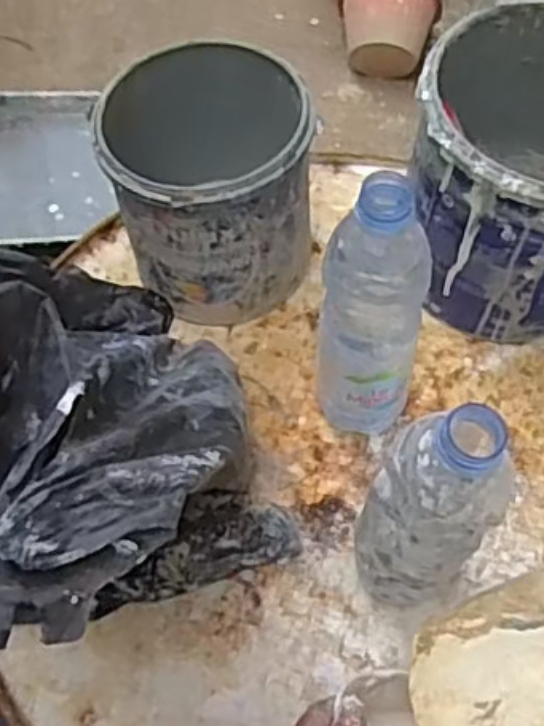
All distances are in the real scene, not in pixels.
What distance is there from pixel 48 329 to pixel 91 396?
6.0cm

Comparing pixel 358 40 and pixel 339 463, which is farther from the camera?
pixel 358 40

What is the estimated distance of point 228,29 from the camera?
236.4 cm

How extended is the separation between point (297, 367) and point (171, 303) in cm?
11.5

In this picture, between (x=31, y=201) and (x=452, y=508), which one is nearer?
(x=452, y=508)

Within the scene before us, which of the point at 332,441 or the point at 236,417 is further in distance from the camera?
the point at 332,441

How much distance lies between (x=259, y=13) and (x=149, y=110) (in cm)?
193.2

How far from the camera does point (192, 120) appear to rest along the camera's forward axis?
629mm

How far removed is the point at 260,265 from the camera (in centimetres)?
66.6

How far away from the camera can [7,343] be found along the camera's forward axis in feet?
1.681

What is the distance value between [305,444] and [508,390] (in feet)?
0.553

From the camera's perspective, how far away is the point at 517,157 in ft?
2.560

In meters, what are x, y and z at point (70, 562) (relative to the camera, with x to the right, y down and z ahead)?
(-0.089, 0.088, 0.400)

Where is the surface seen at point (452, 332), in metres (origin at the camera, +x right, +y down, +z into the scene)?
(0.146, -0.025, 0.721)

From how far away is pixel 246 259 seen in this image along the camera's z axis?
654 mm

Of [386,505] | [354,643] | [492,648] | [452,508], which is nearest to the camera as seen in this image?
[492,648]

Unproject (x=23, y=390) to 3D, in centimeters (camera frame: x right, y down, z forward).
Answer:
(-14.6, 1.5, 52.1)

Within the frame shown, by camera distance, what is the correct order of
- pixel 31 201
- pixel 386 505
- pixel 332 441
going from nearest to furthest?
pixel 386 505
pixel 332 441
pixel 31 201

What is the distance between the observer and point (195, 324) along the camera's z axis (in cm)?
72.9

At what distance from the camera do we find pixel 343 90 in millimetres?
2167

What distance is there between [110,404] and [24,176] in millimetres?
930

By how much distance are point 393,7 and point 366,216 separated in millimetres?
1817

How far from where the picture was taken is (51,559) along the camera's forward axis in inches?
15.67
